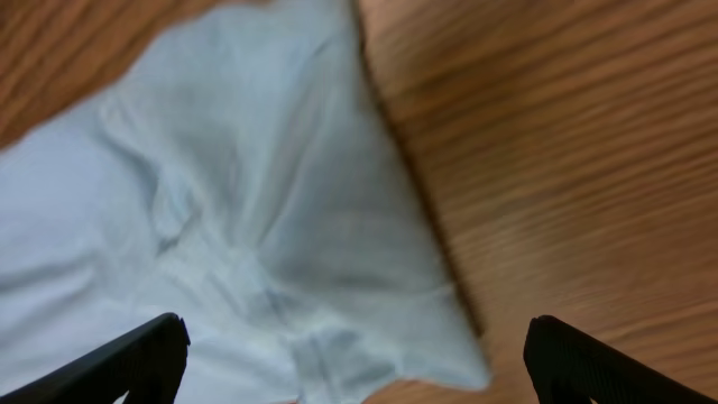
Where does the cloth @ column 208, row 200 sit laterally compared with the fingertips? 7.9 centimetres to the left.
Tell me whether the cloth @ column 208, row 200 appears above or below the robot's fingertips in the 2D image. Above.
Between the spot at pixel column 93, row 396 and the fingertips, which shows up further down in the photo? The spot at pixel column 93, row 396.
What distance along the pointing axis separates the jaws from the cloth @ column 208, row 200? About 10.4 centimetres.
